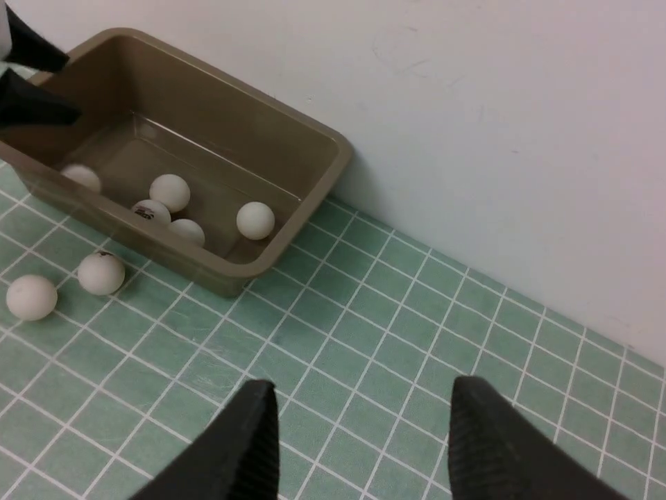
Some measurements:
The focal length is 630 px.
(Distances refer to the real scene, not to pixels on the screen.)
The direct distance between the point at (589, 421) and the point at (662, 474) works out to 8.1 centimetres.
The point at (589, 421) is at a depth of 62.7 centimetres.
The camera is separated from the point at (135, 333) by 57.7 centimetres.
Of the point at (532, 244) and the point at (461, 412), the lower depth value goes to the point at (461, 412).
